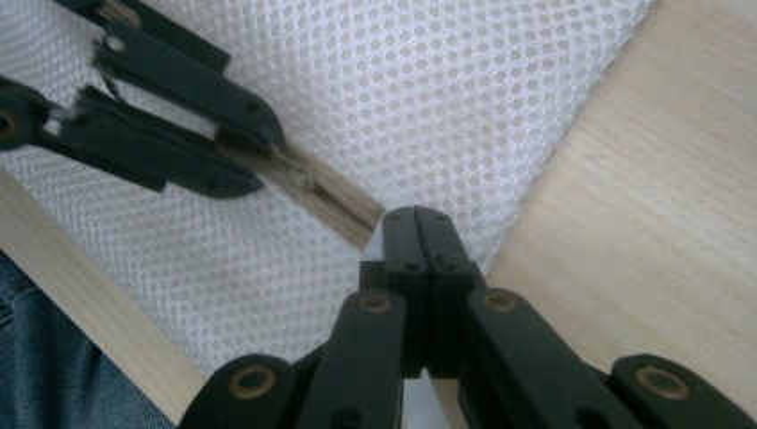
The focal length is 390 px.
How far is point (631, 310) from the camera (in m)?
0.097
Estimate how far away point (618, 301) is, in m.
0.098
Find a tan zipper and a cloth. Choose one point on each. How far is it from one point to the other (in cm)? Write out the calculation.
Tan zipper: at (307, 179), depth ≈ 11.0 cm
Cloth: at (66, 388), depth ≈ 17.9 cm
Gap across the image ≈ 15.4 cm
Depth gap = 17.9 − 11.0 = 6.9 cm
Distance = √(gap across the image² + depth gap²) = √(15.4² + 6.9²) = 16.9 cm
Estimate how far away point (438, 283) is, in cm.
6.7
